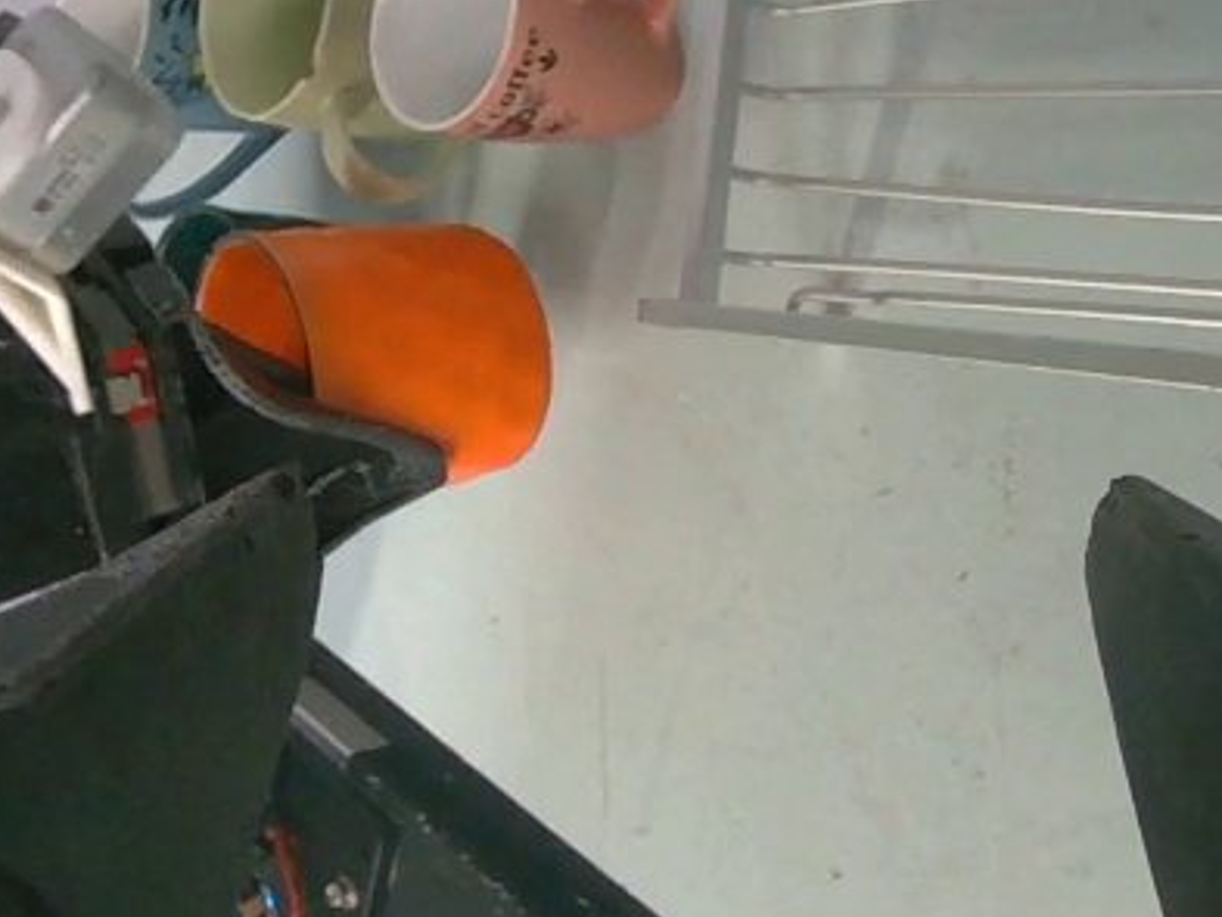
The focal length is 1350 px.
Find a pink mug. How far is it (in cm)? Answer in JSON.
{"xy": [523, 54], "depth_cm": 39.4}
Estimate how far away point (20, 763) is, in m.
0.085
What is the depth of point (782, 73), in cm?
43.4
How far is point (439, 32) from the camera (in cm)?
42.8
